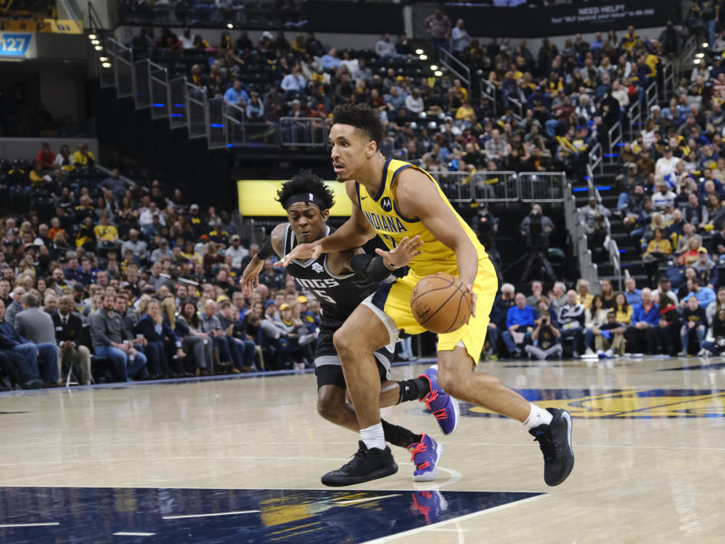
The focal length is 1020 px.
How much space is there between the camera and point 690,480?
4.35m

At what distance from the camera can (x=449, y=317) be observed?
166 inches

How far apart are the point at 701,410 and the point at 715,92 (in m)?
16.9

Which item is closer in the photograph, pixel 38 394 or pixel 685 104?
pixel 38 394

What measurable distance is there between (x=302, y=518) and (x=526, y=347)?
12603 millimetres

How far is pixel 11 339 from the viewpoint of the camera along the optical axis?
474 inches

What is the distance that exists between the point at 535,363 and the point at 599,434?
28.5 feet

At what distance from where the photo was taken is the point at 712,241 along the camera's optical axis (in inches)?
693

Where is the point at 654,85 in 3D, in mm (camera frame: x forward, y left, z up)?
(24247, -6945, 4422)

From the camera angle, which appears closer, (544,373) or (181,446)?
(181,446)

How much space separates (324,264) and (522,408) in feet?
4.60

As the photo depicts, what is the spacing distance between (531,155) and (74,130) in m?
10.5

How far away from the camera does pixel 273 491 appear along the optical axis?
4490mm

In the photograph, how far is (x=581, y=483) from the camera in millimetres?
4433

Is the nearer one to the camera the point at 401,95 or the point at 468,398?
the point at 468,398

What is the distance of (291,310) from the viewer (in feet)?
51.3

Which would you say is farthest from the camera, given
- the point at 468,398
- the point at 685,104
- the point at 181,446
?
the point at 685,104

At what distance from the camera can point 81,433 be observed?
7.29 m

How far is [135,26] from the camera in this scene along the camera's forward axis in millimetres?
23198

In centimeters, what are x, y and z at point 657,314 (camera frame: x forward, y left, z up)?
(1598, -463, -67)

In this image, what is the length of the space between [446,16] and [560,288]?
39.3 feet

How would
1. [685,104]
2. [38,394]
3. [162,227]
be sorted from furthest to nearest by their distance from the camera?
[685,104]
[162,227]
[38,394]

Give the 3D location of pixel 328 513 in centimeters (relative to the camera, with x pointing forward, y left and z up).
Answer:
(393, 13, -93)
